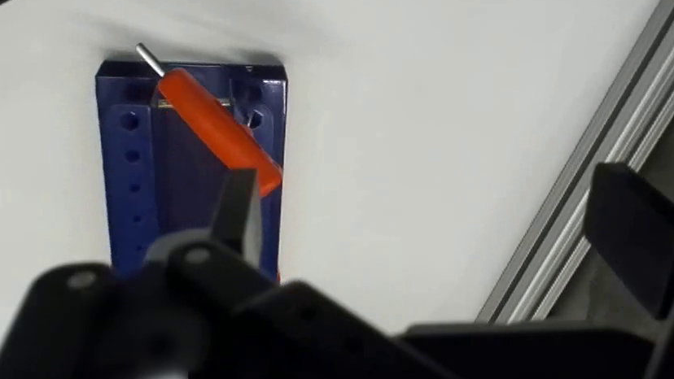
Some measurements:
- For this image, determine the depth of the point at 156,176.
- Approx. 457 millimeters
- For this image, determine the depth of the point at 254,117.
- Approx. 486 millimeters
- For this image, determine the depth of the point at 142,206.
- Approx. 467 millimeters
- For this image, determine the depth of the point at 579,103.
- Approx. 571 millimeters
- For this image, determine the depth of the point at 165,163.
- Approx. 453 millimeters
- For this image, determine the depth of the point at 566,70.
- Approx. 551 millimeters
